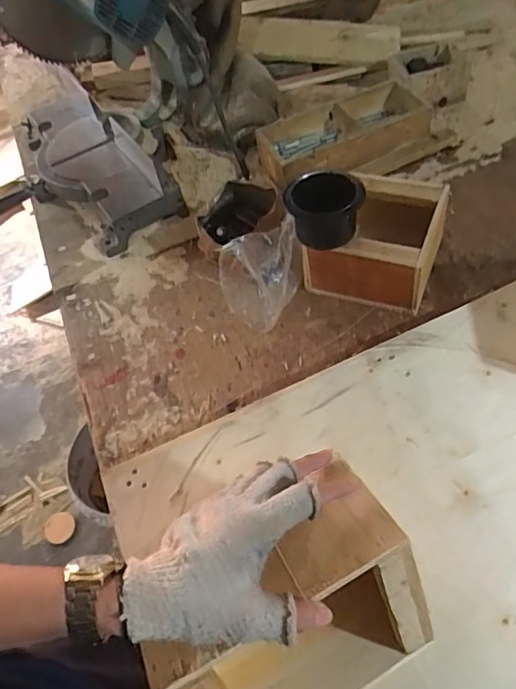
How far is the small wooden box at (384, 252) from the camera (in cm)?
75.3
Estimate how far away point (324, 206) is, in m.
0.67
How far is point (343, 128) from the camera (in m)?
0.86
